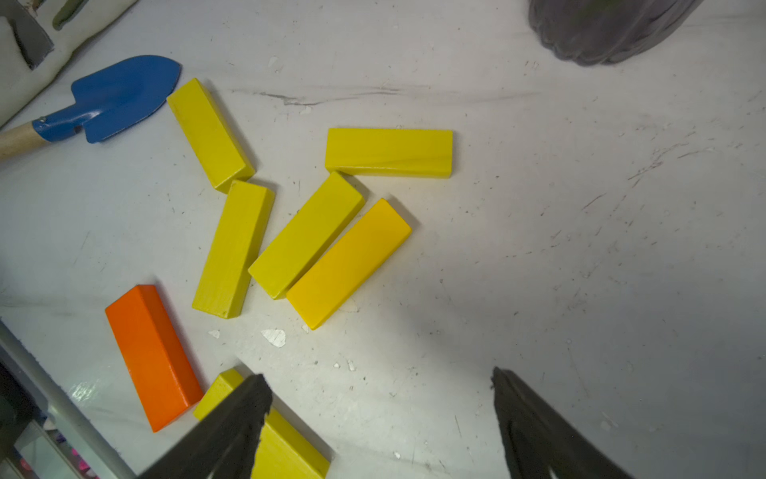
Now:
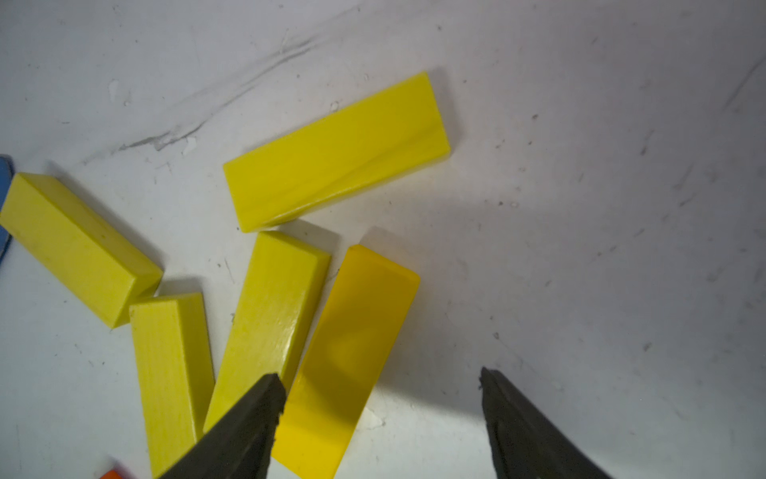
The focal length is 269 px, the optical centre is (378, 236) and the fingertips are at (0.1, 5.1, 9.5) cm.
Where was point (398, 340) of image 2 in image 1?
[384, 263]
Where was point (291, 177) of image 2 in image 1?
[364, 150]
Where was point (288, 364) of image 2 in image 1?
[314, 255]
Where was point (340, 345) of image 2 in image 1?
[348, 255]
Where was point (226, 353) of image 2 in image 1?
[277, 237]
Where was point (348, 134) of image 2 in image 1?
[402, 142]
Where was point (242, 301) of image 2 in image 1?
[304, 207]
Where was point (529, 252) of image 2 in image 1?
[473, 242]
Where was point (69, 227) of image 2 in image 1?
[216, 121]
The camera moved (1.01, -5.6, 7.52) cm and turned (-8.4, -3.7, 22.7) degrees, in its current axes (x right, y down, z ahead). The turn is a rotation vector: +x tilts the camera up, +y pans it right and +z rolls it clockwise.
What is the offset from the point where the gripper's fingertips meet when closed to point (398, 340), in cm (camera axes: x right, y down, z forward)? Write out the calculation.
Match in image 1: (384, 263)
Lens distortion: small
Corrected for the turn = (384, 263) rotated by (8.4, 3.7, -22.7) degrees = (403, 217)
Shift in y = 217 − 340 = -123 px
Pixels from centre = 217 − 236 = -19 px
Depth = (focal length × move down − pixels from centre × move ahead) / shift = (269 × (-5.6) − (-19) × 7.52) / (-123) = (-1506.4 − (-142.88)) / (-123) = -1363.52 / (-123) = 11.1 cm
Right of the camera ≈ 0.8 cm
Down from the camera ≈ 4.0 cm
From the fingertips = (right, down, depth) − fingertips = (0.8, 4.0, 11.1) − (0.1, 5.1, 9.5) = (0.7, -1.1, 1.6) cm
Between the fingers? no
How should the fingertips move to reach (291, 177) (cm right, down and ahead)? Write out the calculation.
Match in image 1: (364, 150)
Lens distortion: small, but non-square pixels can throw off triangulation
Depth by eye ≈ 11.0 cm
Right of the camera ≈ -3.6 cm
Down from the camera ≈ -2.2 cm
From the fingertips = (right, down, depth) − fingertips = (-3.6, -2.2, 11.0) − (0.1, 5.1, 9.5) = (-3.7, -7.3, 1.5) cm
Between the fingers? no
